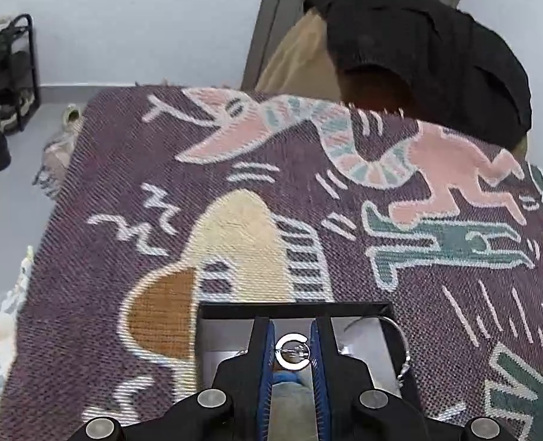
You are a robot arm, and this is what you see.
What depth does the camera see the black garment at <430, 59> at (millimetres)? 546 millimeters
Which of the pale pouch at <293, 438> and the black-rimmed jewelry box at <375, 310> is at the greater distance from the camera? The black-rimmed jewelry box
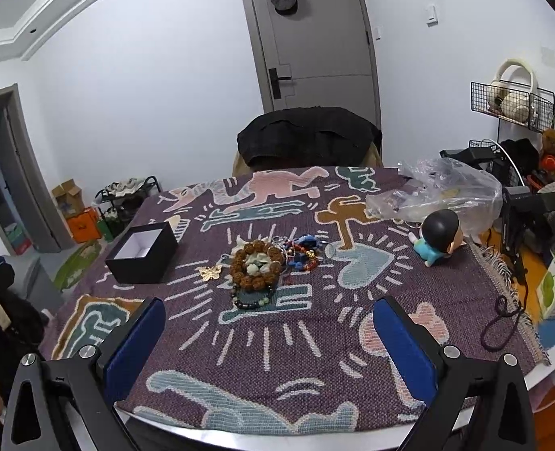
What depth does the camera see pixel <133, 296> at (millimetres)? 369 millimeters
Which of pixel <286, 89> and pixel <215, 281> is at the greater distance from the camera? Pixel <286, 89>
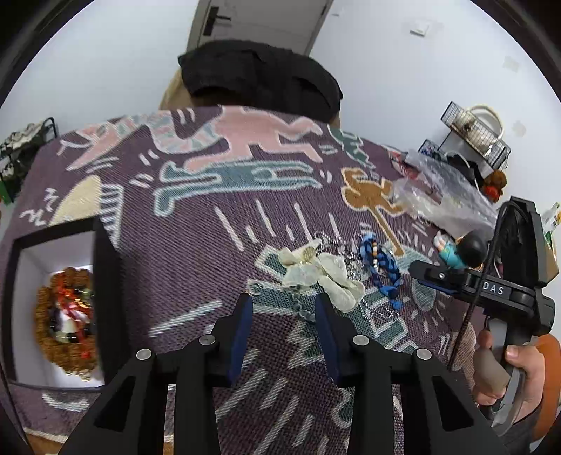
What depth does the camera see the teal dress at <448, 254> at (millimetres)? 292 millimeters
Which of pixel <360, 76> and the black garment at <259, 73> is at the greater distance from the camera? Pixel <360, 76>
